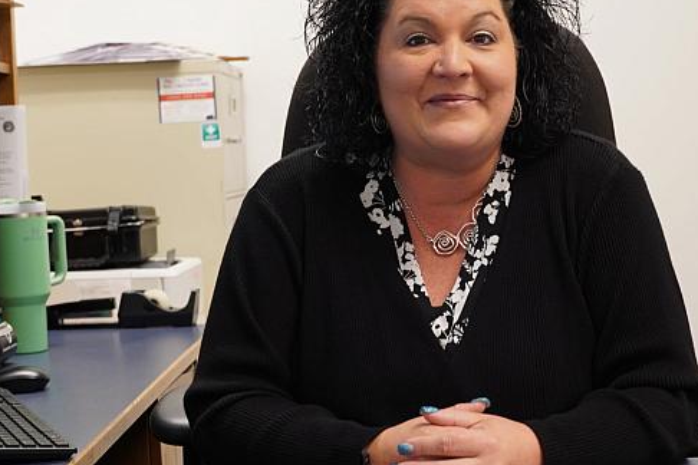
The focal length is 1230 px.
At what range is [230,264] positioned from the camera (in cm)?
153

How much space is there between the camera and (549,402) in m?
1.46

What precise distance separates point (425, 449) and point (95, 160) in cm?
213

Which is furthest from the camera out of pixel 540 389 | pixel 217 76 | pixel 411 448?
pixel 217 76

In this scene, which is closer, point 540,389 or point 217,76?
point 540,389

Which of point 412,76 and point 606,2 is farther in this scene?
point 606,2

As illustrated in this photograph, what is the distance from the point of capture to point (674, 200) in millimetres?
3461

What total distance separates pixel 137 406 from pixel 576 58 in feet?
2.72

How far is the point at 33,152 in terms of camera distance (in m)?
3.21

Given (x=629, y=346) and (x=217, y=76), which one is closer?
(x=629, y=346)

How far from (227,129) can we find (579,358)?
1.91m

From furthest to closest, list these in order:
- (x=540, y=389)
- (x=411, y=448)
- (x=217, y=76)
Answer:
(x=217, y=76) → (x=540, y=389) → (x=411, y=448)

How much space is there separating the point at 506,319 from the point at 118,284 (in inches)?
55.2

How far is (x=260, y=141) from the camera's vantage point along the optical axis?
3.53 m

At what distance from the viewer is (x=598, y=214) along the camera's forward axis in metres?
1.50

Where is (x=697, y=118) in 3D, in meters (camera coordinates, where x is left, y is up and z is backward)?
(-0.98, 0.32, -3.44)

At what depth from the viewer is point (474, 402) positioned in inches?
52.2

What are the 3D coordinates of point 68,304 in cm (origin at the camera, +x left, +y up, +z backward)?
(59, -15, -264)

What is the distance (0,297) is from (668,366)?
4.41 feet

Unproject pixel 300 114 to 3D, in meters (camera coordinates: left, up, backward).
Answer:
(0.07, 0.18, -1.94)

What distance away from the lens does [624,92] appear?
3.46 meters

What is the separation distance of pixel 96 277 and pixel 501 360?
1422 millimetres

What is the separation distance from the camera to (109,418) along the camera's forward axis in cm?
170
